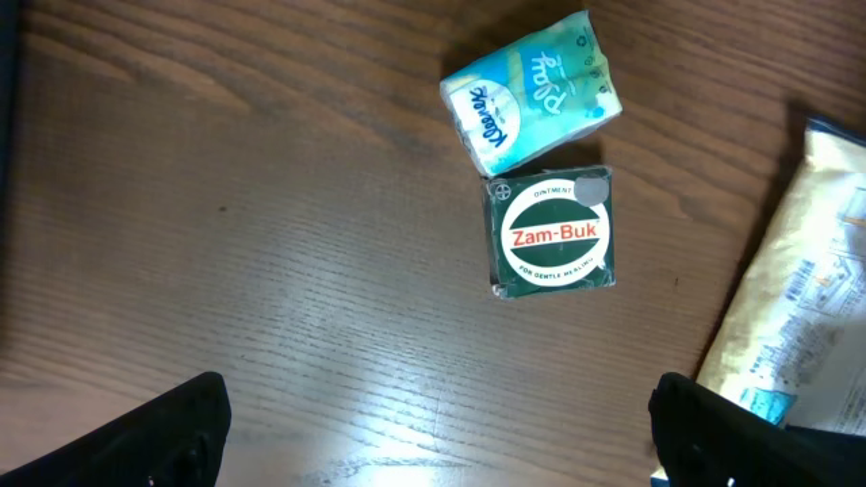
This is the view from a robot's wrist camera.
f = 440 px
Q: Not the length, the width: how wide is the teal tissue pack at column 531, row 96, in inches? Roughly is fine. Just the number.
A: 2
Q: How long is the teal tissue pack at column 531, row 96, measured along its longest visible side, in inches? Roughly is fine. Just the number.
A: 3
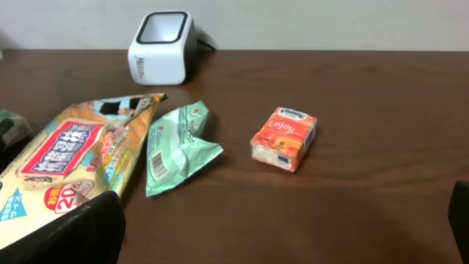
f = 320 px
Q: Not the length, the width: how wide is the orange carton at column 281, row 141, in inches? Roughly is fine. Just the number.
A: 2
